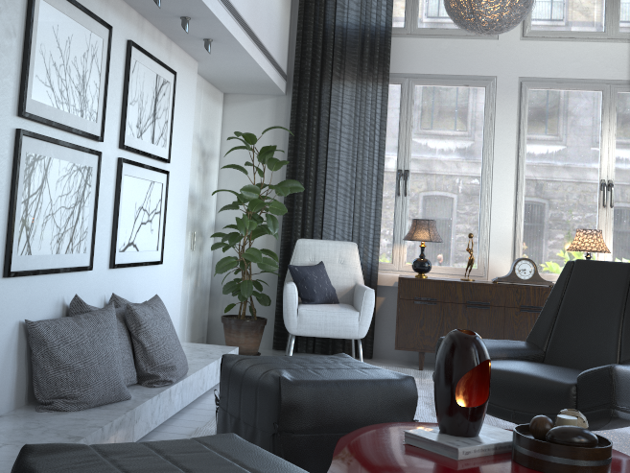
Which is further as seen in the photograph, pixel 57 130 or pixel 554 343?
pixel 554 343

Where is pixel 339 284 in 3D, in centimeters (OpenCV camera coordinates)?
(17, 33, 601)

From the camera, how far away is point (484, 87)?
20.4 feet

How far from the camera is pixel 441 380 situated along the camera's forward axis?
2.36 metres

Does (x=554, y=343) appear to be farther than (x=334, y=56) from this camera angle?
No

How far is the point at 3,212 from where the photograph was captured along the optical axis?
289 centimetres

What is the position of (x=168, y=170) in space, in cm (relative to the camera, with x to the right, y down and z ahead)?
(-83, -38, 478)

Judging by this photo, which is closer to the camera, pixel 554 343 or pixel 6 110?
pixel 6 110

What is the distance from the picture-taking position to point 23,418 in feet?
9.74

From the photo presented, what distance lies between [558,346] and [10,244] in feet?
7.96

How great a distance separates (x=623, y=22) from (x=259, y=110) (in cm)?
271

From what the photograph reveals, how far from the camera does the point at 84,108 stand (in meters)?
3.47

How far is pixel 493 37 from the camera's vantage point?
20.3ft

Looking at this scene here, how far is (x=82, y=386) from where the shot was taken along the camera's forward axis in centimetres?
317

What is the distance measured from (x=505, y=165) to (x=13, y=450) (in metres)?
4.41

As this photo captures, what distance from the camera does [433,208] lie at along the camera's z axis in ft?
20.5

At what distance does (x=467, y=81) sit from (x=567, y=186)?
1033 mm

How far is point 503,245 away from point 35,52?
403 cm

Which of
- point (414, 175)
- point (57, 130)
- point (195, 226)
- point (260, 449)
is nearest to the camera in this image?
point (260, 449)

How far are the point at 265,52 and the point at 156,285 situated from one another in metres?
1.70

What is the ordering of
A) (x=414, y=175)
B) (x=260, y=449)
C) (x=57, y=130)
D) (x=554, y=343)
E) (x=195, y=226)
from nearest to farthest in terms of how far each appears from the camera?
(x=260, y=449) → (x=57, y=130) → (x=554, y=343) → (x=195, y=226) → (x=414, y=175)

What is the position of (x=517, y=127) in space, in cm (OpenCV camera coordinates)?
(146, -79, 617)

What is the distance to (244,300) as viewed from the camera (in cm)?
575
